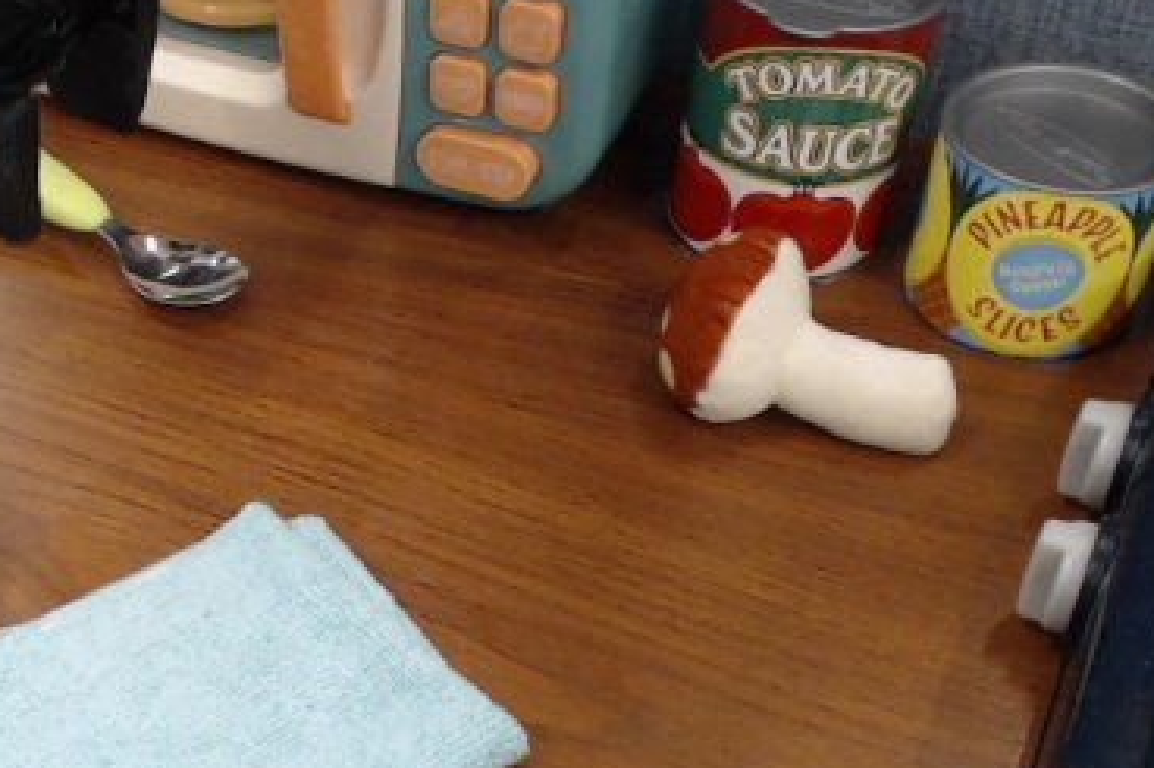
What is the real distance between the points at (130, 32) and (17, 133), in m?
0.063
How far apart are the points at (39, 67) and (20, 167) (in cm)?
2.9
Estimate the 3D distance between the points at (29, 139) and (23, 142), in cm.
0.3
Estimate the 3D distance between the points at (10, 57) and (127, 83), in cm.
5.2
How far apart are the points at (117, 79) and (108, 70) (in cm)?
0.4
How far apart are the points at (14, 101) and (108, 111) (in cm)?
7.5
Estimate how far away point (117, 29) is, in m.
0.511
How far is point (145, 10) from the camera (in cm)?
50.7
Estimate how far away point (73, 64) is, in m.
0.526
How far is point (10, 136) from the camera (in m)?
0.462
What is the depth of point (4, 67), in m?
0.474
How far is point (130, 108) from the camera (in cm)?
53.0
